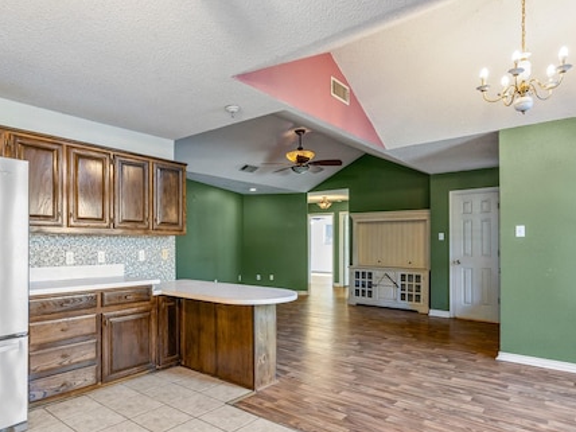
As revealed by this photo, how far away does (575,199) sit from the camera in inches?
164

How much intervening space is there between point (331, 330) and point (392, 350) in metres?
1.09

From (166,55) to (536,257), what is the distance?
4.04 m

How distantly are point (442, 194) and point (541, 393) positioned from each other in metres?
4.02

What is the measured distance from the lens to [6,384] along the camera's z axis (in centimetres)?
211

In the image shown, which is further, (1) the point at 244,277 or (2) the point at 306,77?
(1) the point at 244,277

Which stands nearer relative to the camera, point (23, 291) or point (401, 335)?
point (23, 291)

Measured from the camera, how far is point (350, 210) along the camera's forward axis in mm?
8170

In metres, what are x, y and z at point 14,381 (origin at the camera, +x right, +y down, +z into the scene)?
(-1.74, 1.05, 2.15)

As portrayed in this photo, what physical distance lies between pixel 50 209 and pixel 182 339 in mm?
1715

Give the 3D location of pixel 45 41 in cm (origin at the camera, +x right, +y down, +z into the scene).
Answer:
(-140, -101, 210)

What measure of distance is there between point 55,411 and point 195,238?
5501mm

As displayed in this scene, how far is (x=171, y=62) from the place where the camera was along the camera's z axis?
8.10ft

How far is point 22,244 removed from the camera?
2262 mm

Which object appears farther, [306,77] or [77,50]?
[306,77]

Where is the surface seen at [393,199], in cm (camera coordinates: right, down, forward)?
(193, -28, 765)

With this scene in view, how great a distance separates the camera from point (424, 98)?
15.0ft

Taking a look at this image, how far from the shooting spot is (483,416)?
9.36 ft

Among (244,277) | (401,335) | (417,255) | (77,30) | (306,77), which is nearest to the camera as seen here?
(77,30)

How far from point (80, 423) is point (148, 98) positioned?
245 cm

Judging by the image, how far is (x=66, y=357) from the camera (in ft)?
8.75

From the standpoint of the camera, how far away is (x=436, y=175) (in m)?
7.02

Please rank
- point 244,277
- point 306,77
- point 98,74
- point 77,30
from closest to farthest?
point 77,30 → point 98,74 → point 306,77 → point 244,277
